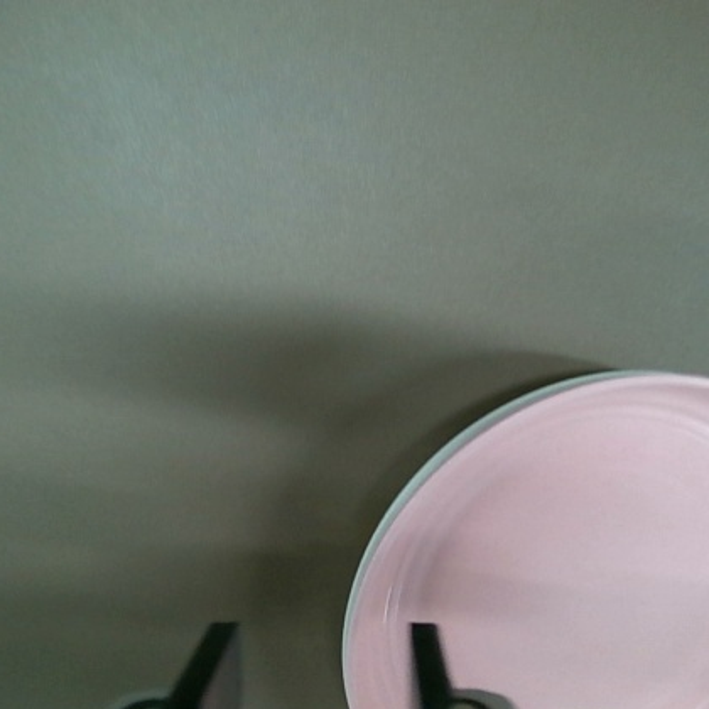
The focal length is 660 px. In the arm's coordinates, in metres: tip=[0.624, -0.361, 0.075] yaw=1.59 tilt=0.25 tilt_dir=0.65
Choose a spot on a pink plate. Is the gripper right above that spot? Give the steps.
Pink plate: pixel (633, 549)
Where the gripper would land: (303, 527)
Offset right in the picture ≈ 0.124 m
Offset up in the picture ≈ -0.016 m
Picture right, in the arm's axes = (cos(yaw), sin(yaw)) = (cos(1.59), sin(1.59)) = (-0.019, 1.000)
Picture up, in the arm's axes = (-sin(yaw), cos(yaw)) = (-1.000, -0.019)
Move = offset right · picture right + offset up · picture up = 0.124 · (-0.019, 1.000) + (-0.016) · (-1.000, -0.019) = (0.014, 0.124) m
Target = tip + move = (0.624, -0.361) + (0.014, 0.124) = (0.638, -0.237) m
Length of the move = √(0.014² + 0.124²) = 0.125 m
Lined up (within 0.02 m)? 0.125 ≥ 0.02, so no
